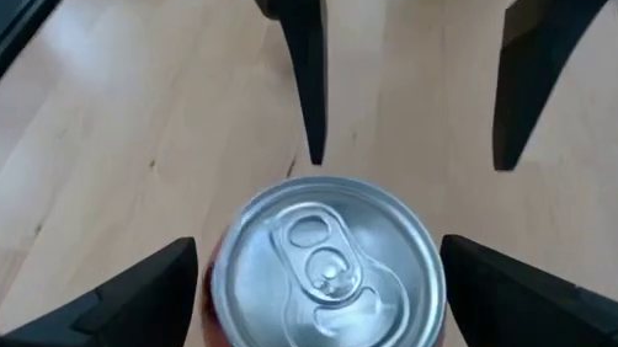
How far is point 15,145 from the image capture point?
242mm

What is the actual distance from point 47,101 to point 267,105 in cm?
15.4

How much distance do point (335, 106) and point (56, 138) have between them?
0.186 meters

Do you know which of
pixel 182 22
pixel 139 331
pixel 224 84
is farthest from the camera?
pixel 182 22

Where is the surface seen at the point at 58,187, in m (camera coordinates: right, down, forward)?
(-0.152, 0.008, 0.228)

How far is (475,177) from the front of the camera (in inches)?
9.67

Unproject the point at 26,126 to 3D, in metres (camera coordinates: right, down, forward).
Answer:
(-0.189, -0.032, 0.251)

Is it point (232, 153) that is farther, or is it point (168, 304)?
point (232, 153)

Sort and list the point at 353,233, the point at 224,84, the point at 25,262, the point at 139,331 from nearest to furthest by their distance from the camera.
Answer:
the point at 139,331
the point at 353,233
the point at 25,262
the point at 224,84

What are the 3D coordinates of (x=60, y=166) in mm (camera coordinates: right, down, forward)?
(-155, -4, 236)

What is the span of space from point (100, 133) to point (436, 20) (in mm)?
264

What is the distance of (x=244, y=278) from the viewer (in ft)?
0.277

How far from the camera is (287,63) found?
11.47 inches

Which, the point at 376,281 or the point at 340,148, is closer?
the point at 376,281

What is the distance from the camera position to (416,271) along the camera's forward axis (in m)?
0.089

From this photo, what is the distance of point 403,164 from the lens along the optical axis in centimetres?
24.9

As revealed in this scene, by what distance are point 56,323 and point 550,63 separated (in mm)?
162

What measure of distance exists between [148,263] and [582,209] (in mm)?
246

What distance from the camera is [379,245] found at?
91 mm

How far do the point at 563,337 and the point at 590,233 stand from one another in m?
0.198

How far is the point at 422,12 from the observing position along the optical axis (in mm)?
327

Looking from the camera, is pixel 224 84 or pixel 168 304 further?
pixel 224 84

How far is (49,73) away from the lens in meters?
0.278
